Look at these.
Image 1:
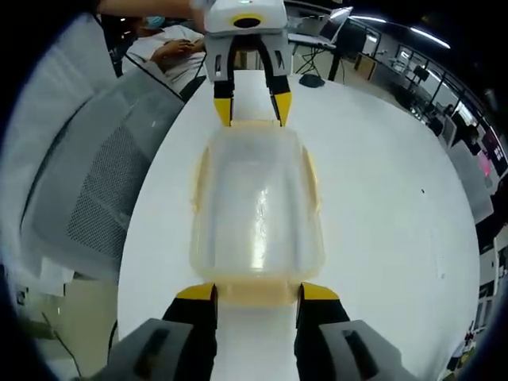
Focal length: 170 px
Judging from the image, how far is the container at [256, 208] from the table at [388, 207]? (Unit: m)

0.237 m

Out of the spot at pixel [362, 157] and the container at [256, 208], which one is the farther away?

the spot at pixel [362, 157]

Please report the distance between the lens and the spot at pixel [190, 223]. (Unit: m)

0.207 m

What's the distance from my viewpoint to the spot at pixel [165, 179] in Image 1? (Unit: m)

0.240 m

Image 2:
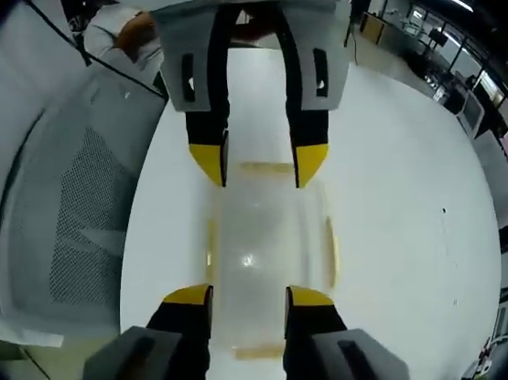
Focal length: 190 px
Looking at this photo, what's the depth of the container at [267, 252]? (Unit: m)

0.224 m

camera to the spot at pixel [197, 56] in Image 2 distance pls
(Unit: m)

0.077 m

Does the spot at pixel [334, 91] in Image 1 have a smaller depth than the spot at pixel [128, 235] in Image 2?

no

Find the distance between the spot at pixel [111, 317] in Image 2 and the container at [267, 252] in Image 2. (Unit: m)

0.240 m

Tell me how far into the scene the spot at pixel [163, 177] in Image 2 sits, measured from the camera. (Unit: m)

0.260 m

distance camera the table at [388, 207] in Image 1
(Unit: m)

0.225 m

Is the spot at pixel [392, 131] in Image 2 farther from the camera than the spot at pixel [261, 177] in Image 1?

yes

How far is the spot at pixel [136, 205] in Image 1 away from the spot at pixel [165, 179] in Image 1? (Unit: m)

0.064 m

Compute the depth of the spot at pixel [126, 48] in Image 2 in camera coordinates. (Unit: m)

0.515 m

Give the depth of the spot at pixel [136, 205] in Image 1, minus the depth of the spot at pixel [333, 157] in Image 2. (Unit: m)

-0.072 m

